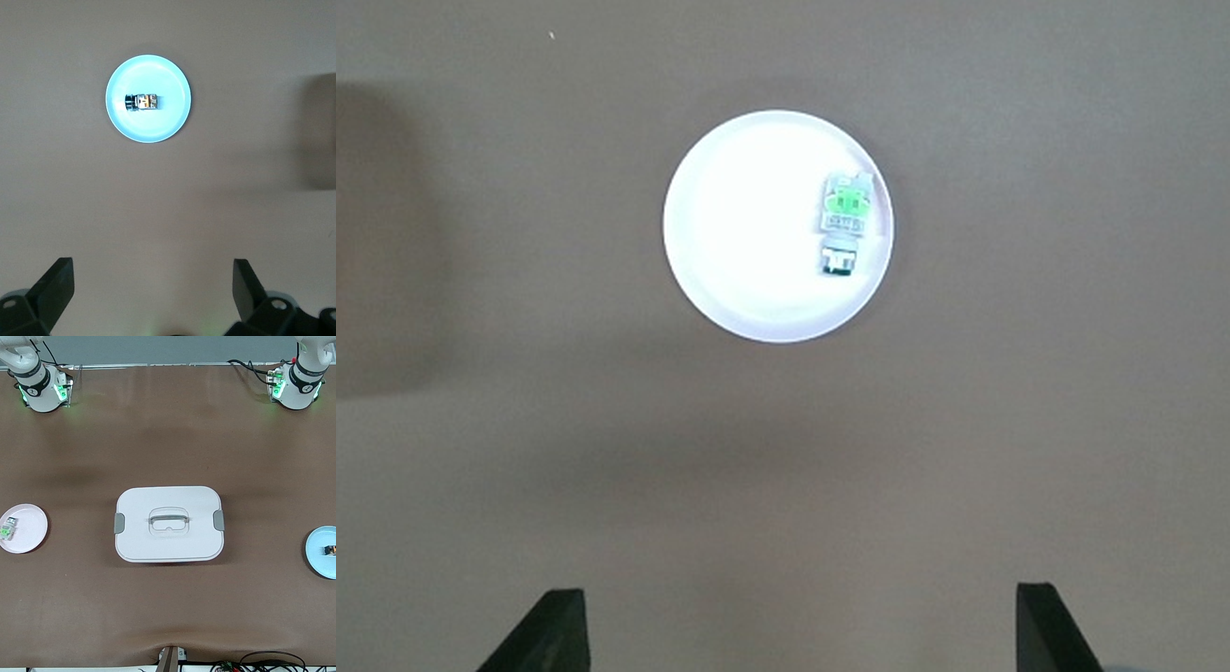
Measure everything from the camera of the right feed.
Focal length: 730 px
Where along the depth axis is the white plate near (732, 236), counting from the camera? I need it in mm. Roughly is fine. Just the number.
598
Ignore everything else; how wide is the white plate near (732, 236)? I need it in mm. Roughly is fine. Just the number.
184
